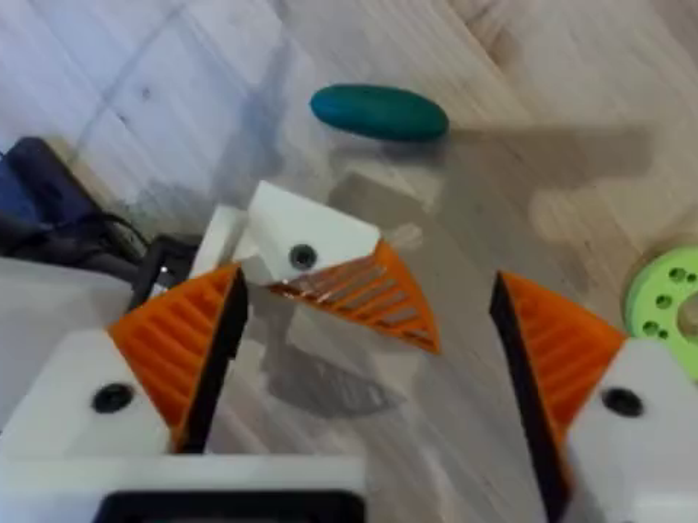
What's the spatial distance between the white holder near <301, 231> and point <261, 26>? Tell me briefly. About 22.0 centimetres.
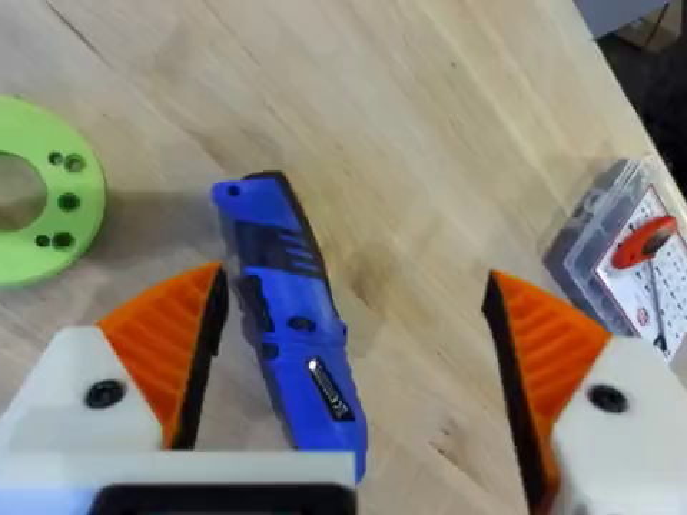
What's the spatial distance between point <168, 22> and point <365, 140>? Tell me briefly. About 14.0 centimetres.
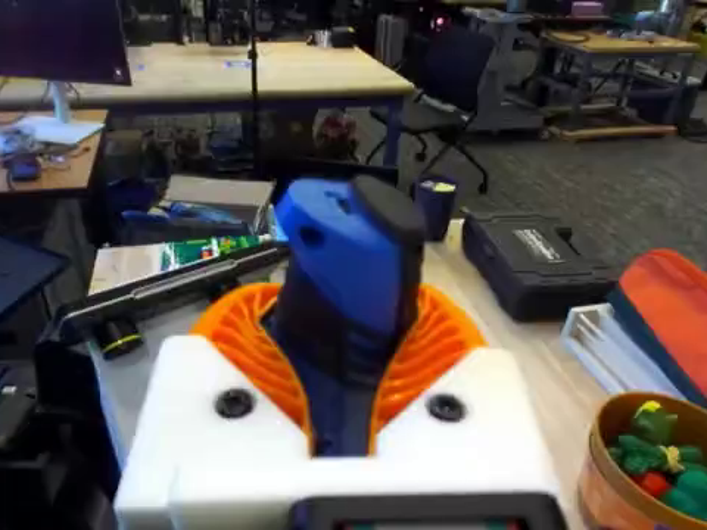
What's the spatial distance between point <641, 228> and the bucket near <670, 464>? Tell me briefly. About 256.2 centimetres.
